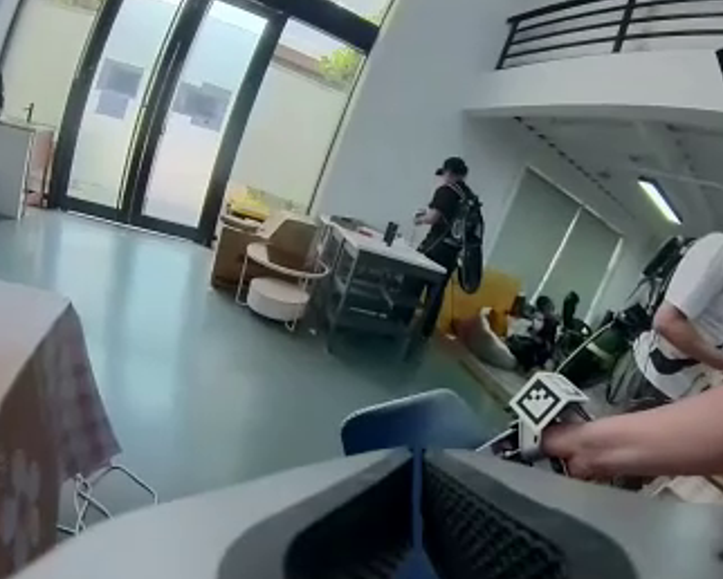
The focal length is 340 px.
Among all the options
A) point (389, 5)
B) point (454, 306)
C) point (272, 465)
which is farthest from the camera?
point (454, 306)

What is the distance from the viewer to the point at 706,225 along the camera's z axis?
294.5cm

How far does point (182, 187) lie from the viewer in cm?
325.8

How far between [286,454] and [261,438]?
130 millimetres

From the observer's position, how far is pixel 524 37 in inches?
115.20

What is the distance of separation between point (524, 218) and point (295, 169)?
3022 millimetres

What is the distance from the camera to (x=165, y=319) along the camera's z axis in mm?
2005

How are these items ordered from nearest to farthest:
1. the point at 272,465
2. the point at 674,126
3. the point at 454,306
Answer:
the point at 272,465 < the point at 674,126 < the point at 454,306

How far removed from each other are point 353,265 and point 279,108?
212.5 centimetres

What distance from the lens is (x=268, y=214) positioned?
3357mm

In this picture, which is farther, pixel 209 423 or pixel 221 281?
pixel 221 281

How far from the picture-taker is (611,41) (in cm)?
195.0

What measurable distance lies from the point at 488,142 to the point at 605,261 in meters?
3.186

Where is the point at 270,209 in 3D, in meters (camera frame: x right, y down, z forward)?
(-0.955, -0.823, 3.491)

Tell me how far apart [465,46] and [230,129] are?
266.4 centimetres

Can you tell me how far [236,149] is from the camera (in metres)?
3.252

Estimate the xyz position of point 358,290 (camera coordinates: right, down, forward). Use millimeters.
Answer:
(-27, 8, 2542)

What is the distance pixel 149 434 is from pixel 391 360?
5.707ft

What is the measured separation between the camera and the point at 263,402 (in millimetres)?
1641

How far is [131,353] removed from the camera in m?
1.606

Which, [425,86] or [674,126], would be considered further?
[425,86]

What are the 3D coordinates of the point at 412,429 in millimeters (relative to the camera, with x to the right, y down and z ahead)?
(92, 273, 624)

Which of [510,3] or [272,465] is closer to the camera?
[272,465]
